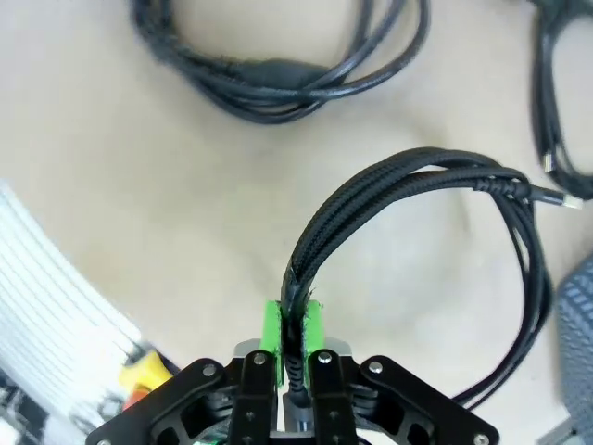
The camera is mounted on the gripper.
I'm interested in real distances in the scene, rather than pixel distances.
The Euclidean distance from point column 375, row 149 to point column 51, row 149 measures 0.217 metres.
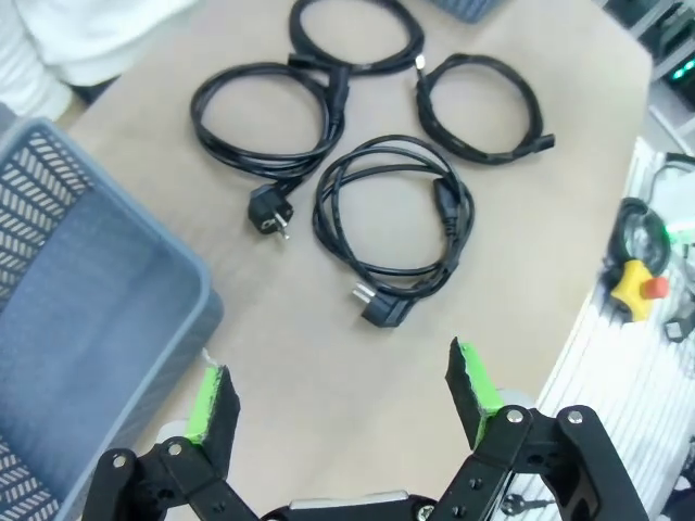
The Euclidean distance from point column 29, row 202 to point column 178, row 379 measures 0.216 metres.
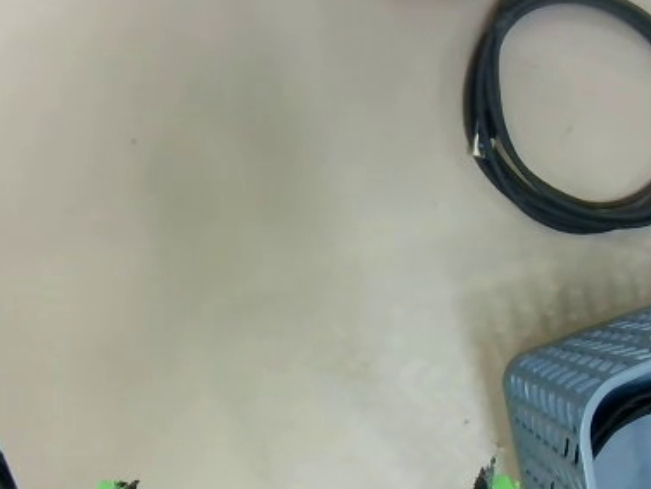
The Euclidean distance from point column 102, row 196 to point column 163, row 213 measures 0.038 metres.
